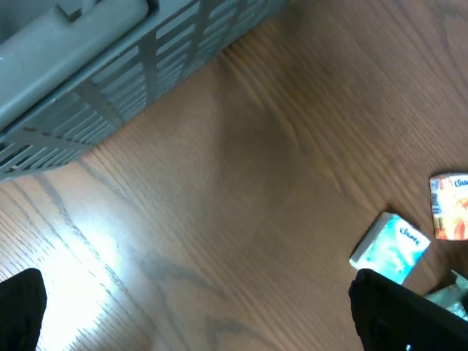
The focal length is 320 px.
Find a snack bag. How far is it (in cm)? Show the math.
Location: (458, 189)
Endpoints: (457, 174), (463, 239)
Apparent span = sqrt((463 - 457)^2 + (239 - 174)^2) = 65 px
Actual span: about 7.4 cm
Depth = focal length * actual span / apparent span = 320 * 7.4 / 65 = 36.4 cm
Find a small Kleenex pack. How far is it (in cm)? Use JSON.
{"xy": [393, 245], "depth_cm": 34.7}
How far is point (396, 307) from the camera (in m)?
0.07
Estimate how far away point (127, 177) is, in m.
0.35
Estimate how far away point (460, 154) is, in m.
0.39
